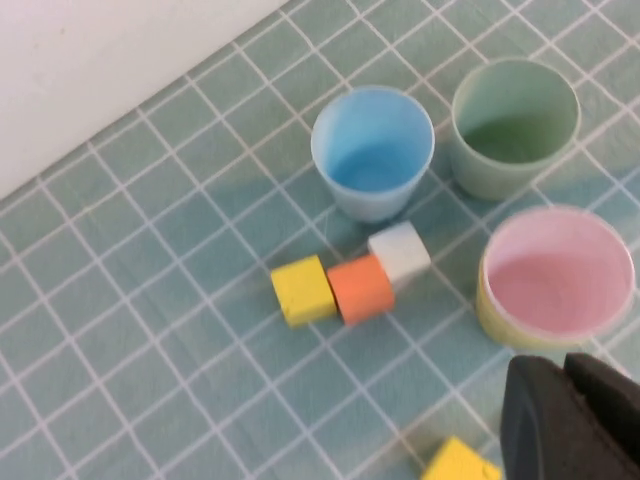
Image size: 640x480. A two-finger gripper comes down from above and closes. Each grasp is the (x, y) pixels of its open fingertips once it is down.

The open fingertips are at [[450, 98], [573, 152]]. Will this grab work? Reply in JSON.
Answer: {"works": true}

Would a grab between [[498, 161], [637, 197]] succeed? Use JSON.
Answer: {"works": false, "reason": "slips"}

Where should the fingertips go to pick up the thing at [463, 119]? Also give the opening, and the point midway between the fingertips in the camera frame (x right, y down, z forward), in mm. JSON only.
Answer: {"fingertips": [[443, 111], [571, 156]], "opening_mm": 90, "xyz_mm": [126, -78, 417]}

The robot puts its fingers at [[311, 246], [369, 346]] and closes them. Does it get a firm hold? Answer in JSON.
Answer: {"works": true}

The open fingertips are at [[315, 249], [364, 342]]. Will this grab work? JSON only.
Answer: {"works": true}

